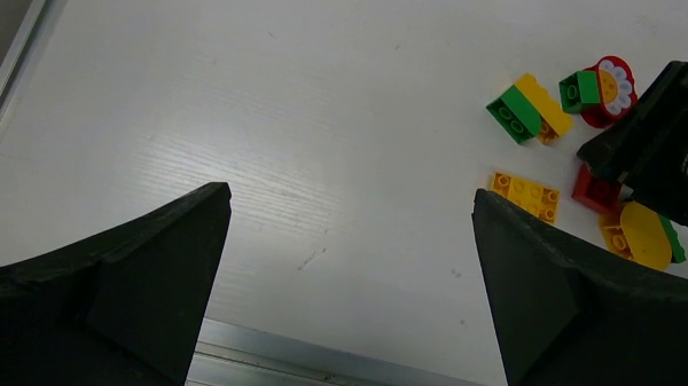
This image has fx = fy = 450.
L/R offset to the green brick near [513, 111] from the tips? Give it in cm.
right by 13.2 cm
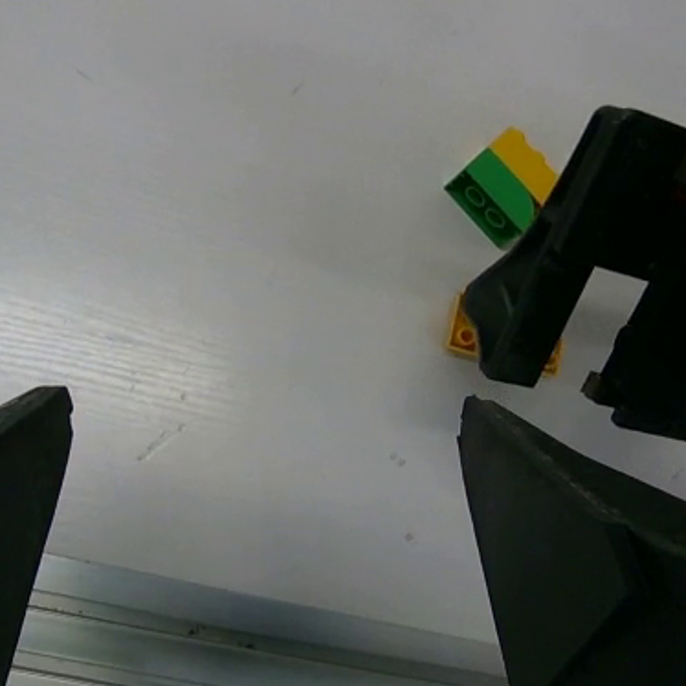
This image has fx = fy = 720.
L/R offset to the small green brick from the tips? Give it in cm.
right by 10.8 cm
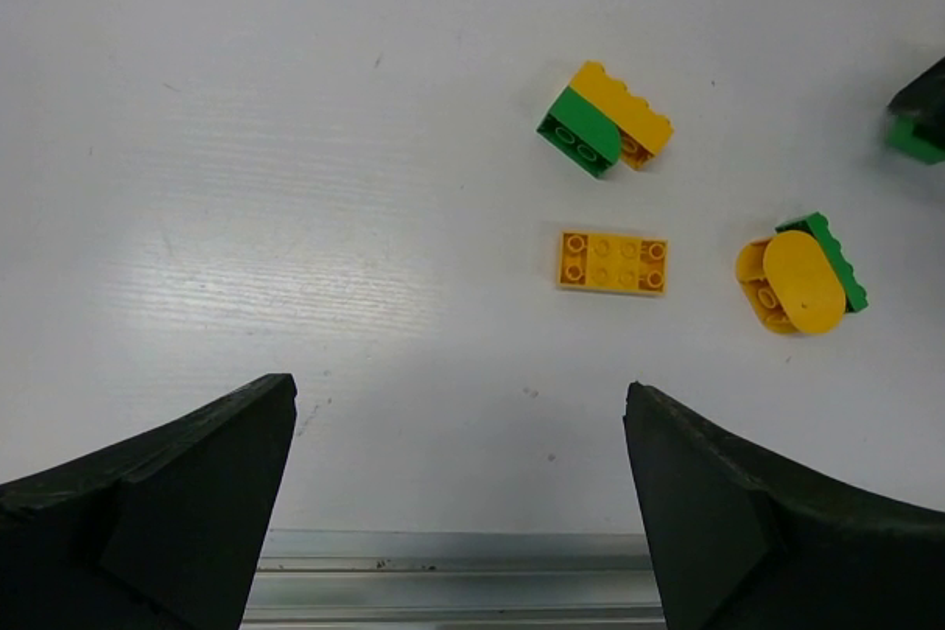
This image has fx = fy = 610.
L/R offset to the green lego near [815, 226] from the tips? Give it in cm.
right by 19.7 cm
